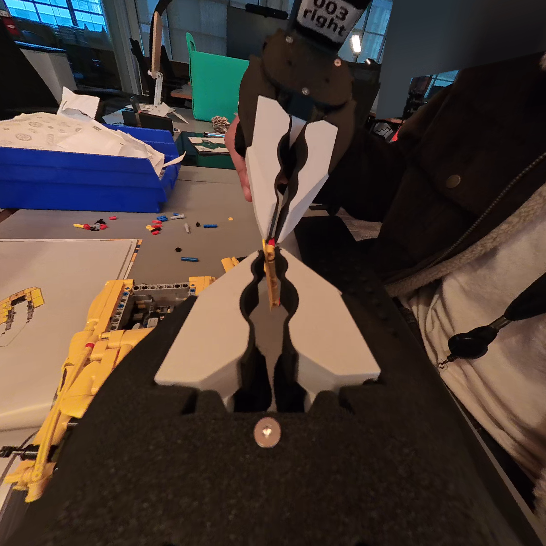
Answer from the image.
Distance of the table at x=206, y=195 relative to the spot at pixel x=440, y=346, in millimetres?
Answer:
Approx. 513 mm
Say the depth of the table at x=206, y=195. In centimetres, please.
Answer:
Approx. 52.5 cm
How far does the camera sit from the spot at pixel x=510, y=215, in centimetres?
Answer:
Approx. 21.6 cm
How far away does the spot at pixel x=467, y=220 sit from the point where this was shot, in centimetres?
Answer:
Approx. 25.7 cm
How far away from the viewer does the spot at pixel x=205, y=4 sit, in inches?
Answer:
Approx. 182.9 in
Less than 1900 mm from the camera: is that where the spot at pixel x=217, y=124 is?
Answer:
Yep
